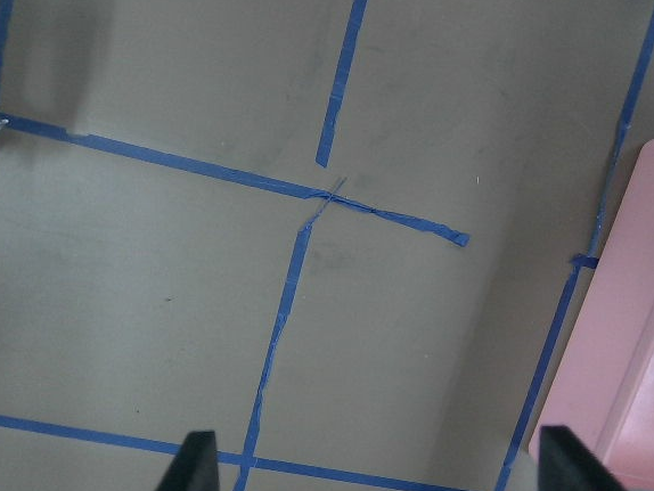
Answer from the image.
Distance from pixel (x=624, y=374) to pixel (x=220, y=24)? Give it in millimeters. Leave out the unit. 392
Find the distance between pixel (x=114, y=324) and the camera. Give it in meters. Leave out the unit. 0.422
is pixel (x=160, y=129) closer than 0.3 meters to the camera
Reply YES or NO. NO
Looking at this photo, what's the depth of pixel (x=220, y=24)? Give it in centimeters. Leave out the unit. 39.1
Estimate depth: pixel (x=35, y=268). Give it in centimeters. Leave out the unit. 40.8
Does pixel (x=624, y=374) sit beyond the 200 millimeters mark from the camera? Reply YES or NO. YES
